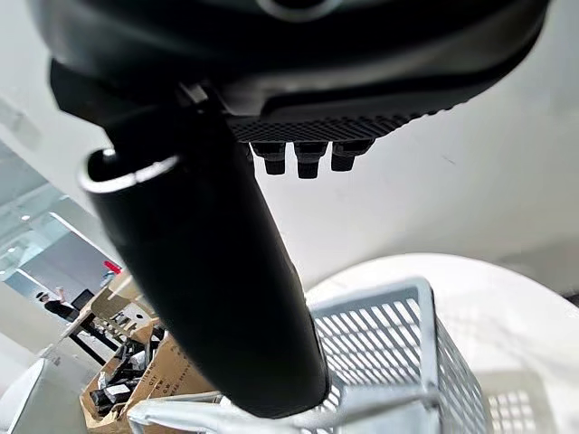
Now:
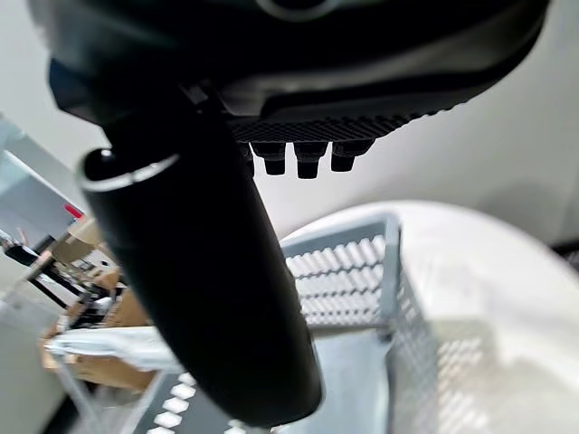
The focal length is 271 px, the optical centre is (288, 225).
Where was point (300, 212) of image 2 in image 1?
[329, 263]
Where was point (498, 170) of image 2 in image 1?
[520, 214]
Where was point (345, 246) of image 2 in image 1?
[376, 308]
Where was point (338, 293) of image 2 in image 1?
[378, 351]
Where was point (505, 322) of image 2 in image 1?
[547, 374]
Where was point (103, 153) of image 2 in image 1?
on the gripper
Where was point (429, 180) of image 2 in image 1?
[452, 227]
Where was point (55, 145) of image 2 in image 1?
hidden
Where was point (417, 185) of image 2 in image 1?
[441, 233]
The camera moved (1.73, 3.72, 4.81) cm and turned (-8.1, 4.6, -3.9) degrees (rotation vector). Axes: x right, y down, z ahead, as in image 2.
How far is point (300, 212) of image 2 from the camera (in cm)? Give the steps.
Match in image 1: (329, 263)
Lens distortion: small
Corrected for the turn = (329, 263) rotated by (8.1, -4.6, 3.9) degrees = (305, 226)
Shift in y = 226 - 212 = 14 px
Pixels from centre = 226 - 225 = 1 px
Depth = (focal length * move down - pixels from centre * move ahead) / shift = (271 * 3.72 - 1 * 4.81) / 14 = (1008.12 - 4.81) / 14 = 1003.31 / 14 = 71.7 cm
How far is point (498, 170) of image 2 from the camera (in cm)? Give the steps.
Match in image 1: (520, 214)
Lens distortion: small
Corrected for the turn = (520, 214) rotated by (8.1, -4.6, 3.9) degrees = (488, 191)
Shift in y = 191 - 170 = 21 px
Pixels from centre = 191 - 225 = -34 px
Depth = (focal length * move down - pixels from centre * move ahead) / shift = (271 * 3.72 - (-34) * 4.81) / 21 = (1008.12 - (-163.54)) / 21 = 1171.66 / 21 = 55.8 cm
